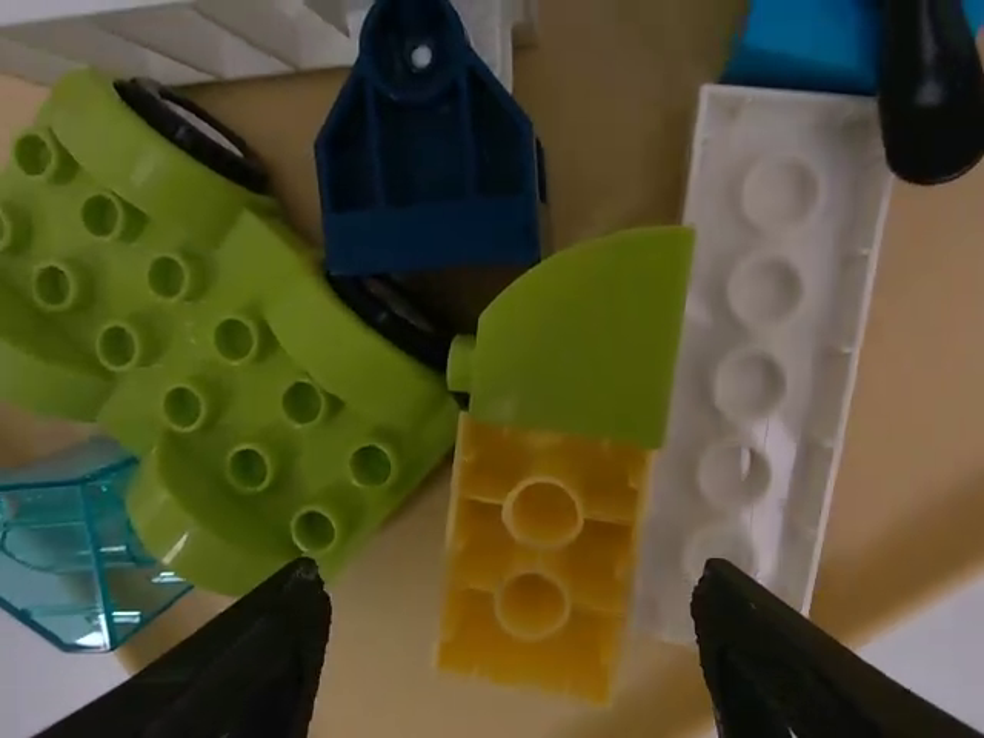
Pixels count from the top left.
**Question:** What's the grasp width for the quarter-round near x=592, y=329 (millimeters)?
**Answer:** 27 millimeters

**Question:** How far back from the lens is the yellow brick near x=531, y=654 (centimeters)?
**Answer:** 9.8 centimeters

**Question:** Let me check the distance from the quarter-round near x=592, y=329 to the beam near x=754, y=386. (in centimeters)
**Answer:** 3.7 centimeters

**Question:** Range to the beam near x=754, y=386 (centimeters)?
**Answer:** 10.5 centimeters

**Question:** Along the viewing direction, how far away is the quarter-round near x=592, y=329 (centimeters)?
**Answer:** 8.7 centimeters

